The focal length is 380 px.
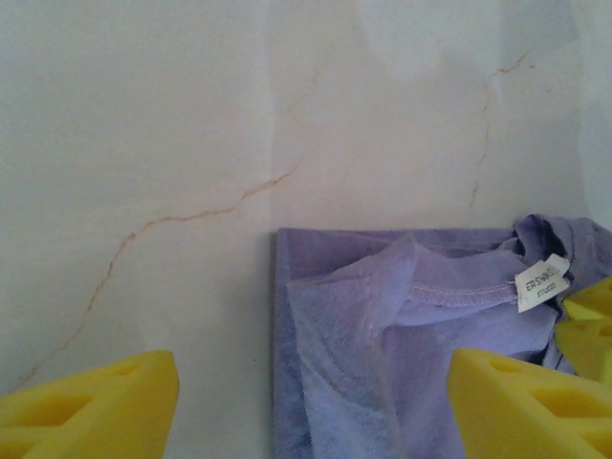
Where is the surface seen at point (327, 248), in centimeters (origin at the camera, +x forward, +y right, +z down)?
(14.8, 0.8, 0.8)

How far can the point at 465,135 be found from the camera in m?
0.223

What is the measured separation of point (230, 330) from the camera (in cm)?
13.8

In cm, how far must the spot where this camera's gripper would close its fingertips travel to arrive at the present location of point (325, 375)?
3.0

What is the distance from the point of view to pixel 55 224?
11.6 centimetres

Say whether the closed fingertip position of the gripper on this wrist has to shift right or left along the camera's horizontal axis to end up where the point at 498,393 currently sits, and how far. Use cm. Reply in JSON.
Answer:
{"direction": "right", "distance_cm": 3.5}

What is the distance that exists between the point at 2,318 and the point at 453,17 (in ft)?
0.892

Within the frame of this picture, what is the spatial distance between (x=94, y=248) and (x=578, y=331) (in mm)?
220

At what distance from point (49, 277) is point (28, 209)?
0.071ft

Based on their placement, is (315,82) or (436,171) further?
(436,171)

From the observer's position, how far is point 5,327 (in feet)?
0.348

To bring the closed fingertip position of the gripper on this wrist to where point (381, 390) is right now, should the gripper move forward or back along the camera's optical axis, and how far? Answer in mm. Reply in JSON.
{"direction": "forward", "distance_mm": 23}

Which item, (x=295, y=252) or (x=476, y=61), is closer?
(x=295, y=252)

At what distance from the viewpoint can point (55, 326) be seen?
11.2 centimetres

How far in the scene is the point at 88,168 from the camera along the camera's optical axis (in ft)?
0.401

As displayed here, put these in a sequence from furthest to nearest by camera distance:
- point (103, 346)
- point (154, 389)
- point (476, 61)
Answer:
point (476, 61), point (103, 346), point (154, 389)

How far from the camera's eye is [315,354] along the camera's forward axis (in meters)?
0.121

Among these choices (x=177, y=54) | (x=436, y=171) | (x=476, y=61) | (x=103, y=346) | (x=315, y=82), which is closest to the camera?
(x=103, y=346)

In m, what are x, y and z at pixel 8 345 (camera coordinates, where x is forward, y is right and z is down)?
(0.106, -0.085, 0.033)

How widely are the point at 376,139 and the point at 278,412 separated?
13.1 cm

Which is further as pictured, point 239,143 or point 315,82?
point 315,82

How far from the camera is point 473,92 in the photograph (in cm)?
23.4

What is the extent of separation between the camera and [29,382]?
4.21 inches

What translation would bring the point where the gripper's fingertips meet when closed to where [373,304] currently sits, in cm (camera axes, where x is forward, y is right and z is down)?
(2.8, 2.0, -1.1)

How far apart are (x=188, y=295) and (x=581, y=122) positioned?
332mm

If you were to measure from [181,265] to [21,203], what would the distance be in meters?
0.051

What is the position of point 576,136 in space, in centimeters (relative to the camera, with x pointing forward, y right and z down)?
(29.3, 21.2, -7.3)
